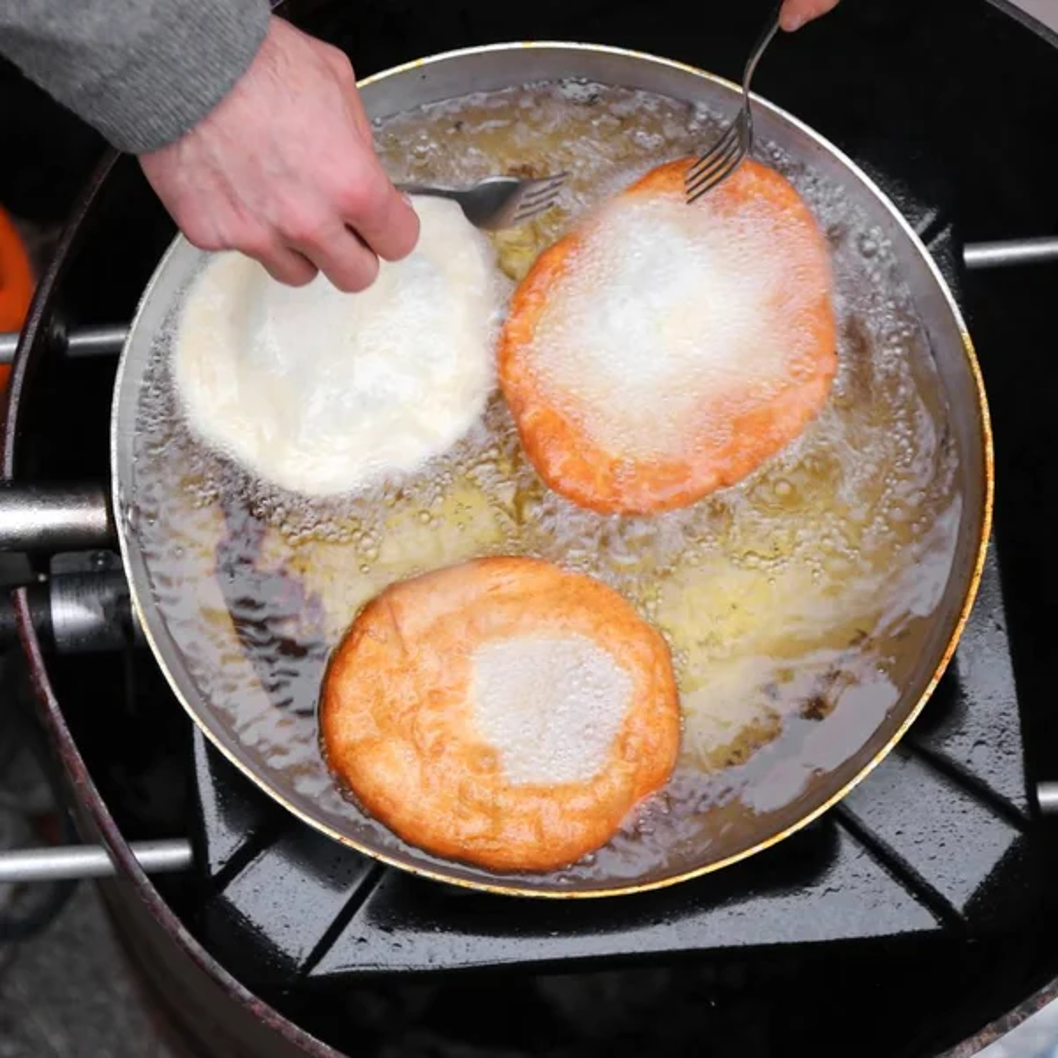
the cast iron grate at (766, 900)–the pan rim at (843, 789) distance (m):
0.109
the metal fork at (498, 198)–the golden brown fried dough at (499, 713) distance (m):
0.253
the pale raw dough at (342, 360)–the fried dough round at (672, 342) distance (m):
0.157
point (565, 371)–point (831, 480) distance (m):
0.139
